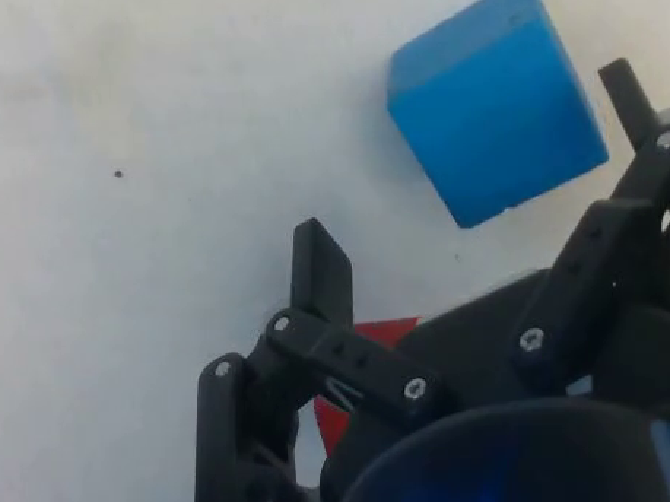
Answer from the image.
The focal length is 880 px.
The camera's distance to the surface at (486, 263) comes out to 13.3 inches.
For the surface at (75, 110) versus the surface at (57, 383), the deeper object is the surface at (57, 383).
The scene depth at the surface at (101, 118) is 12.9 inches.
